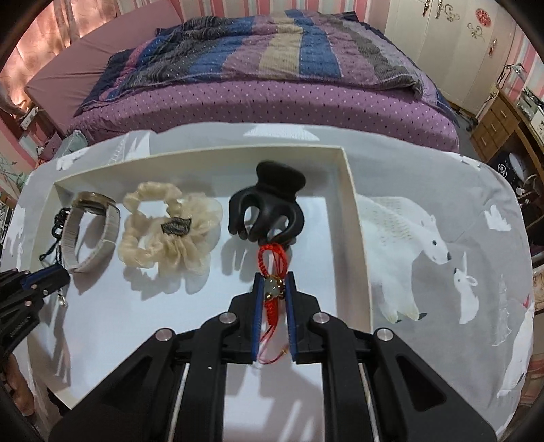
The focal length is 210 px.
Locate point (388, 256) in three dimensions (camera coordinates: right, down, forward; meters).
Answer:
(0.088, 0.025, 0.140)

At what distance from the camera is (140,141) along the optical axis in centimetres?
19.1

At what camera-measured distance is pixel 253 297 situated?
0.095m

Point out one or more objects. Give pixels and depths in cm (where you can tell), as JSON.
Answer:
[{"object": "red cord bracelet", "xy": [270, 262]}, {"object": "striped quilt", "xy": [272, 44], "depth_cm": 76.9}, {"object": "watch", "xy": [92, 231], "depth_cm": 15.4}, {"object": "scrunchie", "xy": [170, 228], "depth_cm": 13.1}]

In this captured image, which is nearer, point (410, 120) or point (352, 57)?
point (410, 120)

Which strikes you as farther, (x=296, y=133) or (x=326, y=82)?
(x=326, y=82)

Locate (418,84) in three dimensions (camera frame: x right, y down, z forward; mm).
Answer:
(600, -574, 561)

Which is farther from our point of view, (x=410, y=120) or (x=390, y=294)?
(x=410, y=120)

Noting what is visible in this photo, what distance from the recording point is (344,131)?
193mm

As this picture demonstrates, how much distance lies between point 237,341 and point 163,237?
0.086 meters

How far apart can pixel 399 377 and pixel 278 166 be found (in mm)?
118

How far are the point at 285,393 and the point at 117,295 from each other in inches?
5.85

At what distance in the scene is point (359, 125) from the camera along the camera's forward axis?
70.0cm

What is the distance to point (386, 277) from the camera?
0.438ft

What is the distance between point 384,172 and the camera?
169 mm

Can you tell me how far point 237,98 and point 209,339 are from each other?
81.2 centimetres

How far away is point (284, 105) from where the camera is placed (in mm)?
686

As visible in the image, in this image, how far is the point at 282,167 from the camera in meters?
0.120
